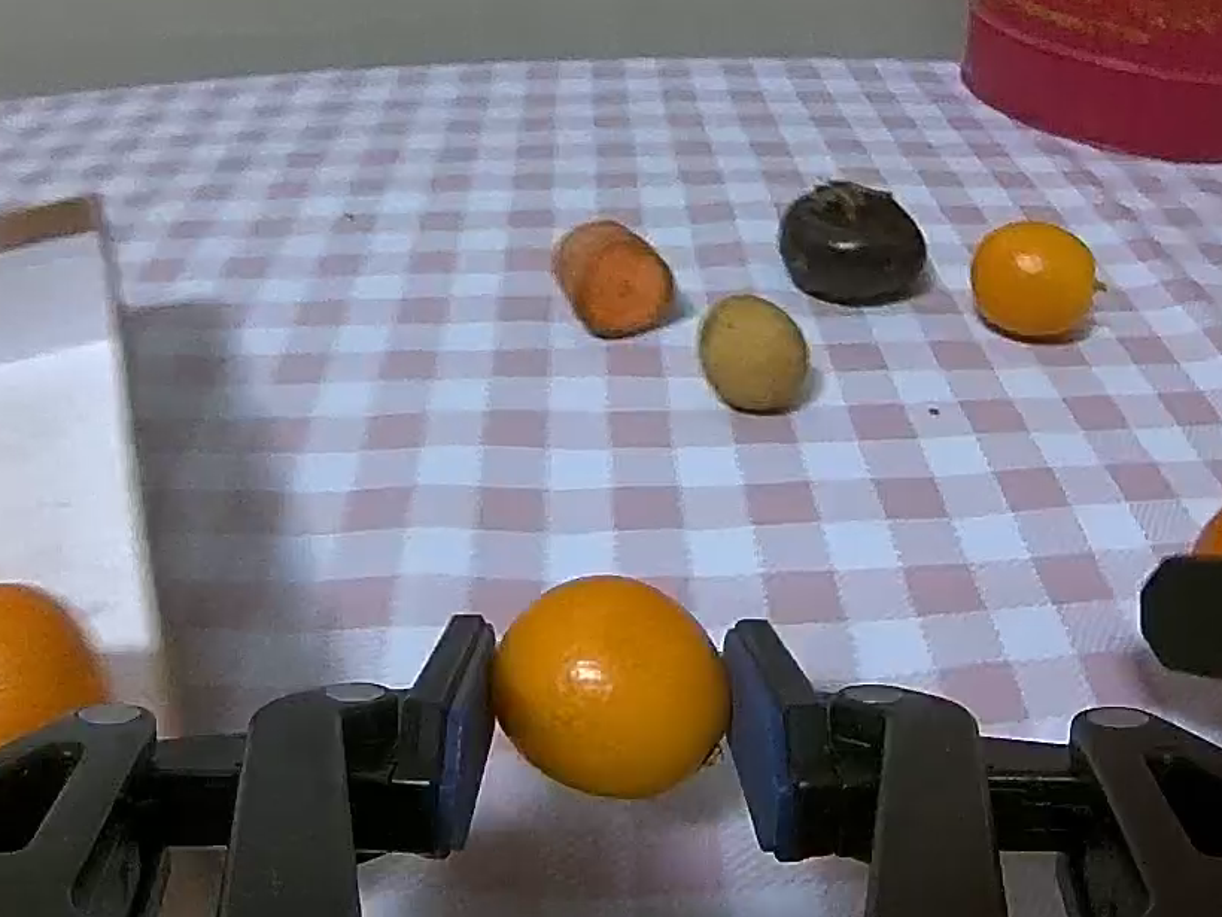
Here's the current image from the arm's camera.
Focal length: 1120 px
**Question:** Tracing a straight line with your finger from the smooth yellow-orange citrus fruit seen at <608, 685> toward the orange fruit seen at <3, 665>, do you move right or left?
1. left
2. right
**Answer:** 1

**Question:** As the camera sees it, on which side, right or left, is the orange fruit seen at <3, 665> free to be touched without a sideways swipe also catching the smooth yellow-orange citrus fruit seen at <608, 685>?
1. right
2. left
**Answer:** 2

